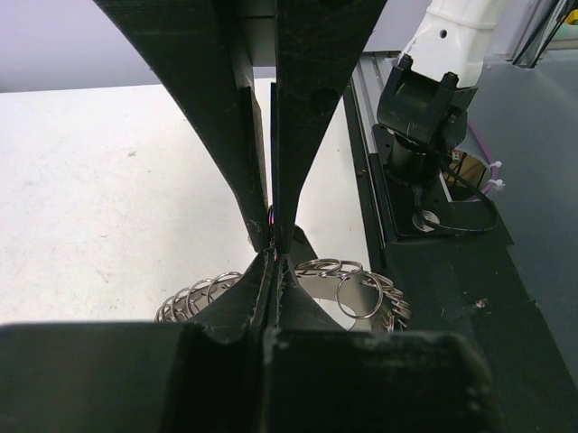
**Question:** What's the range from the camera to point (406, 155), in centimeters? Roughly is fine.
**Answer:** 41 cm

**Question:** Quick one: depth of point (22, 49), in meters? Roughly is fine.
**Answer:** 0.63 m

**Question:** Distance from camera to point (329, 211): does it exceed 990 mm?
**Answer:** nope

